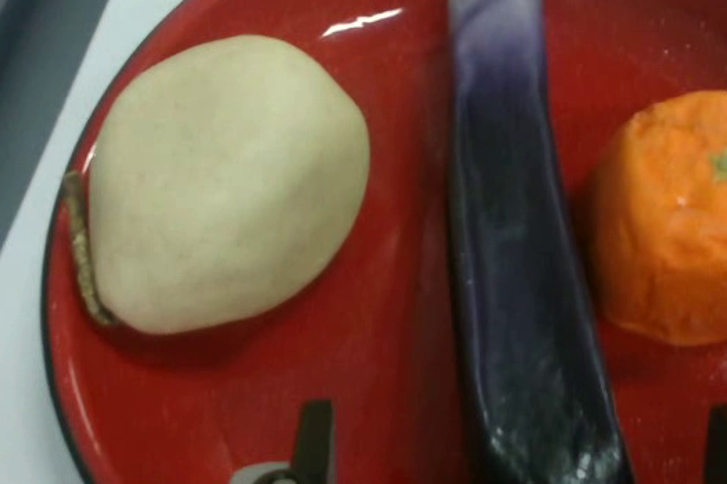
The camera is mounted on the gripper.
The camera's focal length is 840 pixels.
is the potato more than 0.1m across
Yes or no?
No.

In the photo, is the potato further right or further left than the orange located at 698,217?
Left.

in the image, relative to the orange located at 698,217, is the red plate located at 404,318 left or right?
Left.

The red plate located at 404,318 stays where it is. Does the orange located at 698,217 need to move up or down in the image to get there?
Down.

